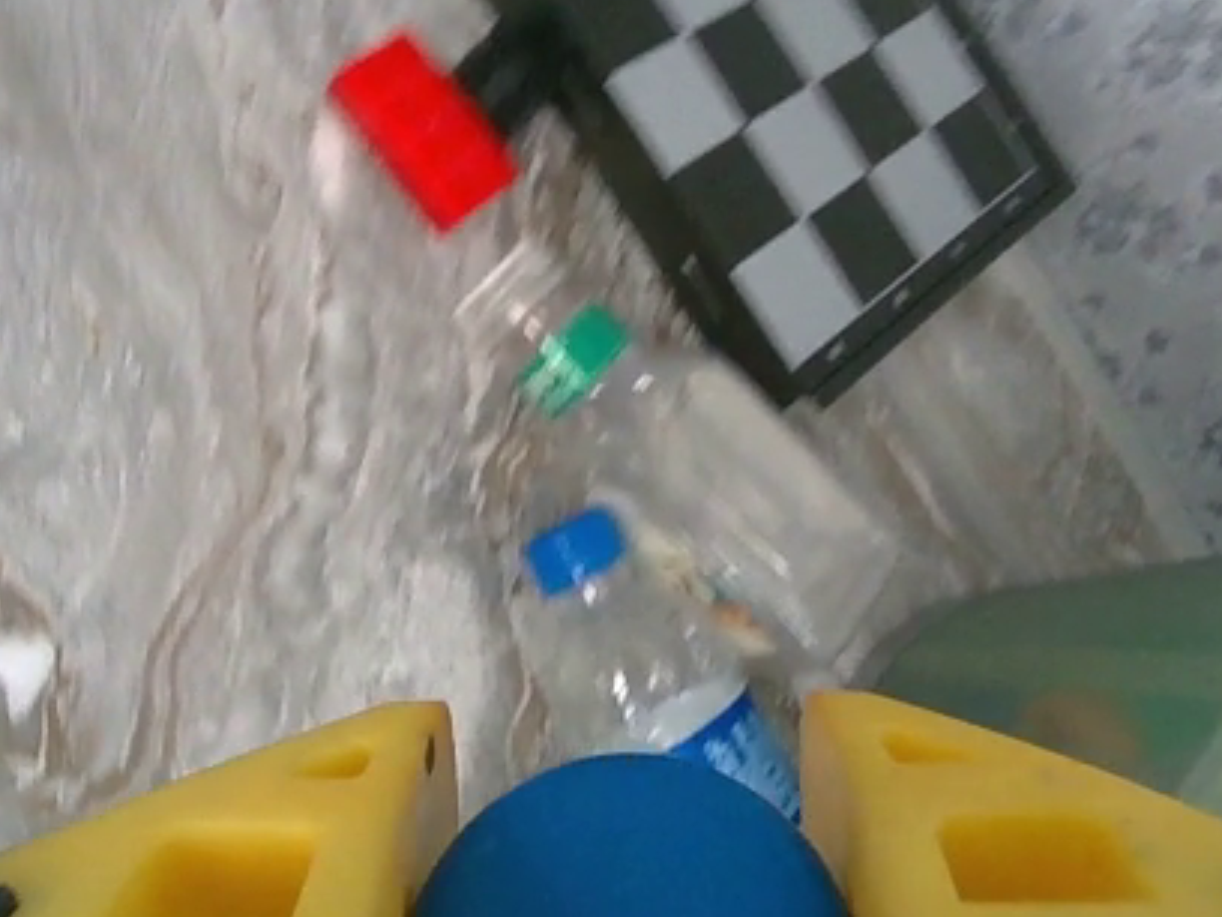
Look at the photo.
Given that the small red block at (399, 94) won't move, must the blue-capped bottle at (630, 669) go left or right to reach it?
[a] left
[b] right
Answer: [a]
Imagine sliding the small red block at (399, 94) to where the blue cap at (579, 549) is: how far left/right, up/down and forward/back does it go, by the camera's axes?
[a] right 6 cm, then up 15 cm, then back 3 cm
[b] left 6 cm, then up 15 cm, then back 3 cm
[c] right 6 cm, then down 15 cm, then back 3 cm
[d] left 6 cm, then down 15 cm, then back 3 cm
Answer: [c]
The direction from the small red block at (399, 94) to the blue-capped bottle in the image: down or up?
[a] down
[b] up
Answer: [a]
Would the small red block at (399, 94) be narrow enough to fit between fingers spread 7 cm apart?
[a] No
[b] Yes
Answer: [b]
